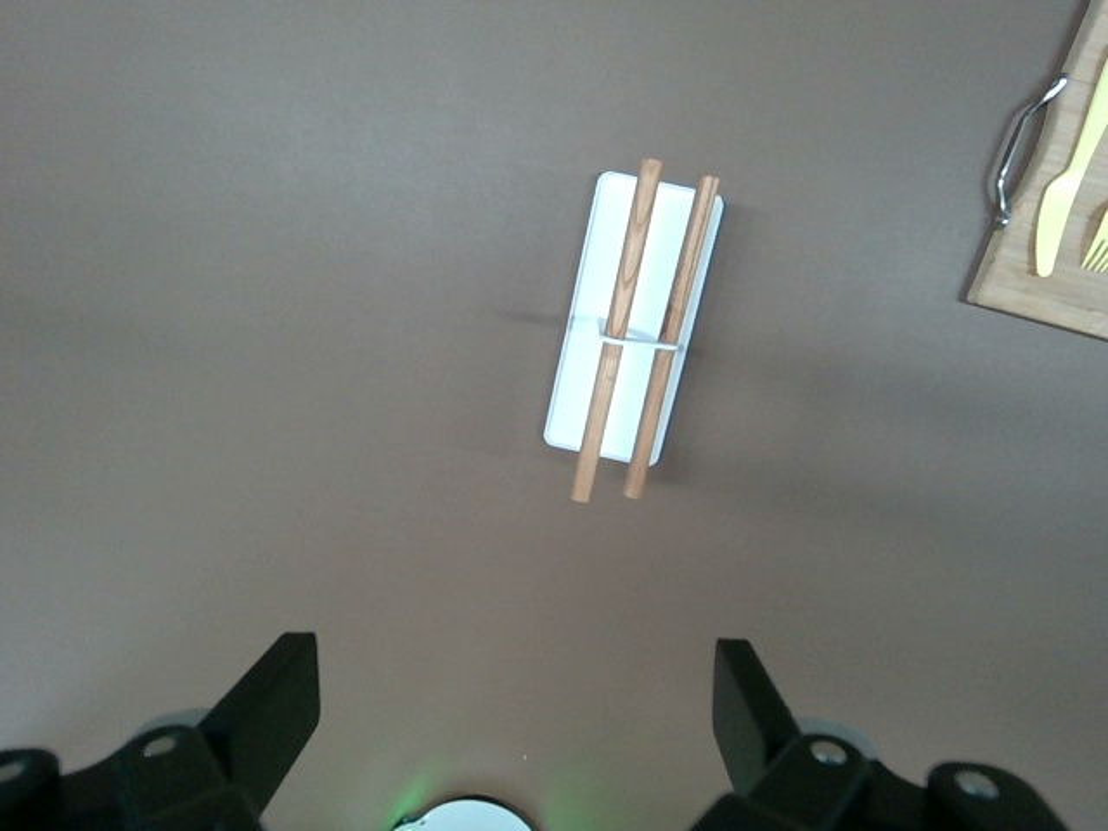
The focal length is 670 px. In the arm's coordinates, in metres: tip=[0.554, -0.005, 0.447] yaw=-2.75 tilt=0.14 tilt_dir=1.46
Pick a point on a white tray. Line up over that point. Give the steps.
White tray: at (589, 295)
Going straight down, the gripper lands at: (581, 389)
Error right in the image ≈ 0.008 m
Error up in the image ≈ 0.081 m
Image right, in the arm's axes = (cos(yaw), sin(yaw)) = (cos(-2.75), sin(-2.75)) = (-0.924, -0.382)
Image up, in the arm's axes = (-sin(yaw), cos(yaw)) = (0.382, -0.924)
Move = error right × image right + error up × image up = 0.008 × (-0.924, -0.382) + 0.081 × (0.382, -0.924) = (0.024, -0.078) m
Goal = tip + move = (0.554, -0.005) + (0.024, -0.078) = (0.578, -0.083) m
Distance to move = √(0.024² + (-0.078)²) = 0.082 m
Already lined up (within 0.02 m)? 0.082 ≥ 0.02, so no
